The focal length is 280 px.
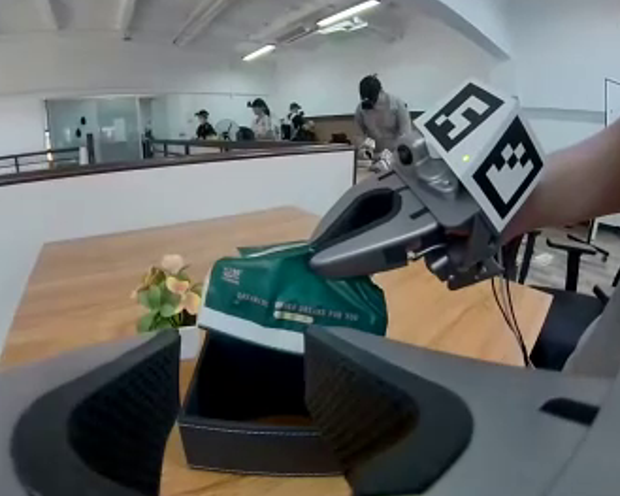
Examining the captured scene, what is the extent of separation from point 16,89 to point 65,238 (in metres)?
6.053

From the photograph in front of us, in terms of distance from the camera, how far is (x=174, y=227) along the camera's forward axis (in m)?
0.946

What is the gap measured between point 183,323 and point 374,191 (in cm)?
30.9

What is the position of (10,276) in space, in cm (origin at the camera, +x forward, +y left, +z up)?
(64.3, 97.7, -15.8)

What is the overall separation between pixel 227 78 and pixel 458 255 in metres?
6.538

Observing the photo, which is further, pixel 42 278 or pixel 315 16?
pixel 315 16

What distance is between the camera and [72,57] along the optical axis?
11.588ft

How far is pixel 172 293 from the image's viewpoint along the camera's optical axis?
0.361 metres

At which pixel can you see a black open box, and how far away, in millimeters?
(244, 429), 235 millimeters

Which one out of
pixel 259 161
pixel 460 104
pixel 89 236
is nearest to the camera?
pixel 460 104

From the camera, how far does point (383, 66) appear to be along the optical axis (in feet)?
14.670

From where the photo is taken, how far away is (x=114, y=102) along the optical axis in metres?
4.536

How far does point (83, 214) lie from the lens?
754mm

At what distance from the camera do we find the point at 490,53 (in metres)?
3.023

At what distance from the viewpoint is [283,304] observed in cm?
22.4

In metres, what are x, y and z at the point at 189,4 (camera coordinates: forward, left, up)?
(3.531, 1.944, 4.264)

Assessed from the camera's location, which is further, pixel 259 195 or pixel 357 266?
pixel 259 195

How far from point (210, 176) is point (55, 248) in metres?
0.607
